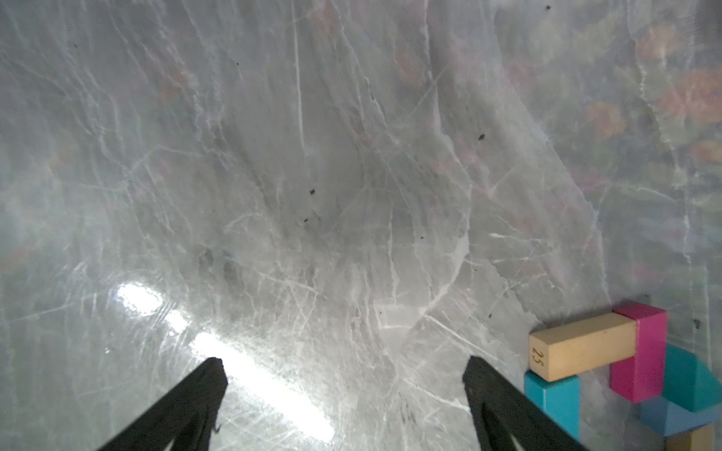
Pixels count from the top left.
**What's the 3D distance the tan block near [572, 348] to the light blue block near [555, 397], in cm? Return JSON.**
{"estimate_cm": 3.2}

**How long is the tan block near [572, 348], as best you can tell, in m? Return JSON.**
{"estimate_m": 0.078}

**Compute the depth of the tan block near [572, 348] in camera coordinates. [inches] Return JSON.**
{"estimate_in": 6.4}

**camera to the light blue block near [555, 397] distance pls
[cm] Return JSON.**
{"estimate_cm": 16.4}

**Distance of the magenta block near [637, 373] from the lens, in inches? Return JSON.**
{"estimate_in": 7.0}

